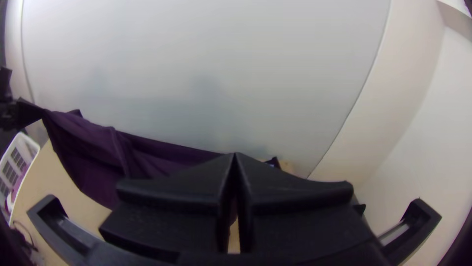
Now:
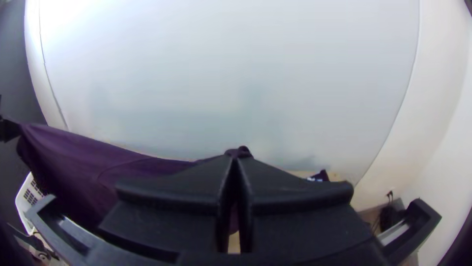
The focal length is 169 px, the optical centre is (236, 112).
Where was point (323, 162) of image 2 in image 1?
[276, 151]
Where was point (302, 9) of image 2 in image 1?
[269, 17]
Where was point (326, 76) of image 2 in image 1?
[281, 76]
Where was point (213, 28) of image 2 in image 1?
[189, 26]
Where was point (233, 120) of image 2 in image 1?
[196, 108]
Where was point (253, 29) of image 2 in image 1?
[224, 30]
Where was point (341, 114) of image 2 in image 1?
[293, 109]
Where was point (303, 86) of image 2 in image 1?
[260, 83]
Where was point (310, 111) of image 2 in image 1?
[265, 105]
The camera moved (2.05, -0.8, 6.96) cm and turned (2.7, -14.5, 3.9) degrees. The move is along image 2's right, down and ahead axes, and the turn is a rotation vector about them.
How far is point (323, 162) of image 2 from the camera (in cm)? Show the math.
In image 1: (276, 151)
Lens distortion: too large to triangulate
Depth ≈ 63.6 cm
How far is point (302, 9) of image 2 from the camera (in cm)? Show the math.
In image 1: (269, 17)
Lens distortion: too large to triangulate
Depth ≈ 34.8 cm
